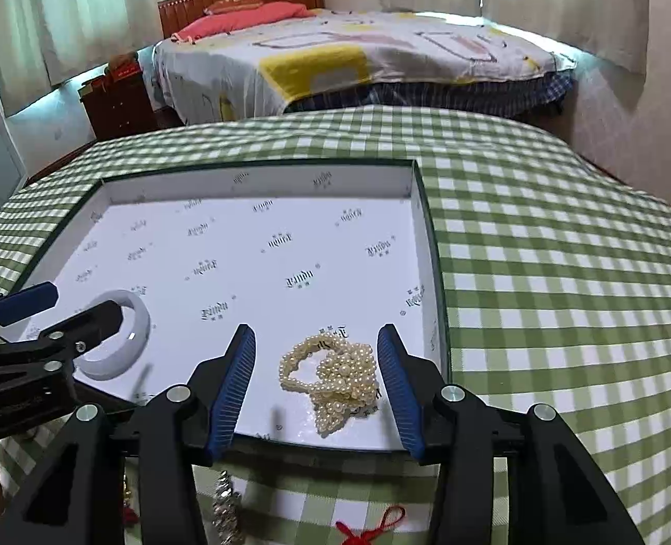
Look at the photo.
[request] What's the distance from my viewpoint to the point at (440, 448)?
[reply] About 7 centimetres from the camera.
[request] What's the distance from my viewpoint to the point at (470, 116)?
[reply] About 41 centimetres from the camera.
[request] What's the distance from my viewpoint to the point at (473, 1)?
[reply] About 108 centimetres from the camera.
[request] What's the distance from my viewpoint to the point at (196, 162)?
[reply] About 34 centimetres from the camera.
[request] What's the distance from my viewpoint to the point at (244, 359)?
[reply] About 10 centimetres from the camera.
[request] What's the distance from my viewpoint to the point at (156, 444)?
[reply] About 6 centimetres from the camera.
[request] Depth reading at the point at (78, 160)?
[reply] 48 centimetres.
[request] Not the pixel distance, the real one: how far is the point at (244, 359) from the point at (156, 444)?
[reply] approx 5 centimetres
